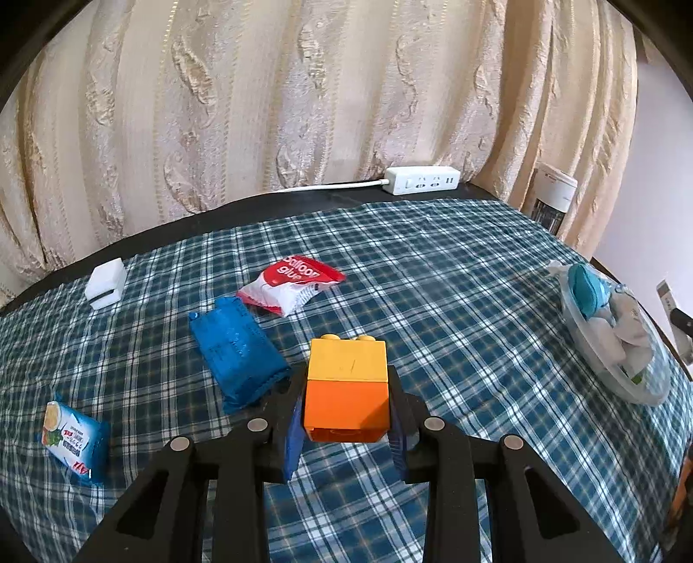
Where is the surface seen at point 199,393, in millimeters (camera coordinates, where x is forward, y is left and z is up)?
(159, 104, -63)

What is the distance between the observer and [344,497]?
120 mm

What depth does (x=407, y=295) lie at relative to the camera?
0.245m

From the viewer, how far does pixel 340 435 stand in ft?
0.317

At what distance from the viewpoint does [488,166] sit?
0.499 meters

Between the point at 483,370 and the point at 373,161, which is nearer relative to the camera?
the point at 483,370

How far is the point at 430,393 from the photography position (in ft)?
0.566

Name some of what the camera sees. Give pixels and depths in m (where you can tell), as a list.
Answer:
- small white box (106, 284)
- snack packet (74, 438)
- white power strip (422, 180): 0.442 m
- checked tablecloth (455, 303): 0.241 m
- blue pouch (236, 351): 0.163 m
- clear plastic bowl (615, 373)

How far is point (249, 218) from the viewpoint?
1.111 ft

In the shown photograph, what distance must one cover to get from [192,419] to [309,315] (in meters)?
0.123

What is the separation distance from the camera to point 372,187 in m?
0.437

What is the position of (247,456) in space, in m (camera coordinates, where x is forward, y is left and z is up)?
(0.062, 0.028, -0.042)

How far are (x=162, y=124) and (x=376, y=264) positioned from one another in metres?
0.337

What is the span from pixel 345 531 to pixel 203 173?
1.383ft

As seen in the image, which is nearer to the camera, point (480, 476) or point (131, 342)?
point (480, 476)

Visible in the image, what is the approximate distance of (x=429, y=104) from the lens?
14.26 inches

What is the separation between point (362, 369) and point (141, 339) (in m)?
0.206

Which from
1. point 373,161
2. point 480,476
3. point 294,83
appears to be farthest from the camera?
point 373,161
